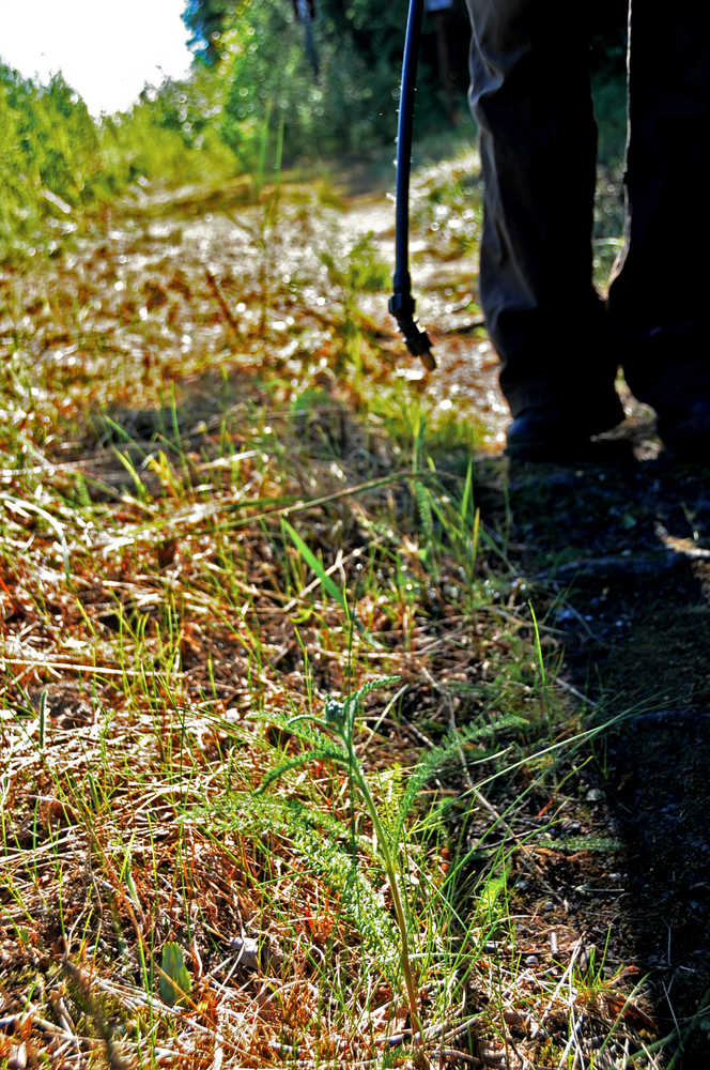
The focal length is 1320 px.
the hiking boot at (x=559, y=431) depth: 194.0 cm
